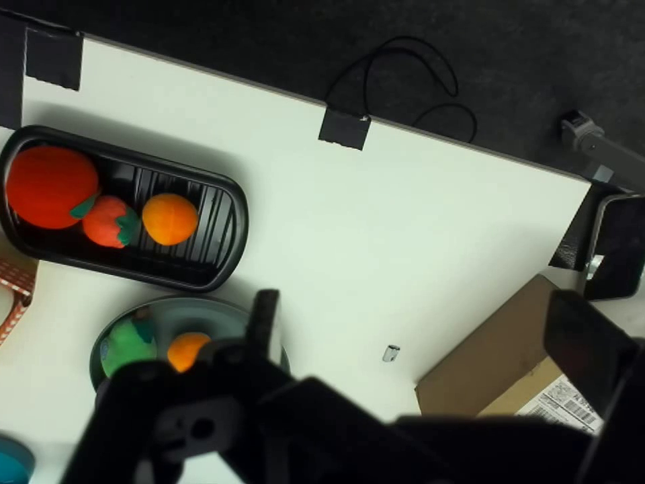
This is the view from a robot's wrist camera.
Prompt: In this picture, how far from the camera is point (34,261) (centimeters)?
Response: Approx. 54.6 cm.

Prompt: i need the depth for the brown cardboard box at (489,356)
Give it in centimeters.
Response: Approx. 63.3 cm.

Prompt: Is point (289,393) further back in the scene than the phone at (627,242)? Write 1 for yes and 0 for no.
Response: 0

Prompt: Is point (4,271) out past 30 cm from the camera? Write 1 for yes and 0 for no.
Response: 1

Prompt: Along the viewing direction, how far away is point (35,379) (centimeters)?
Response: Approx. 66.7 cm.

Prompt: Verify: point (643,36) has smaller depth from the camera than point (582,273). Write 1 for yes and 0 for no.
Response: 0

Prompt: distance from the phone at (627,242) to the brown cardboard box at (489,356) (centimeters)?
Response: Approx. 21.9 cm.

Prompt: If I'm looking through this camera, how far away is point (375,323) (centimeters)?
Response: Approx. 67.0 cm.

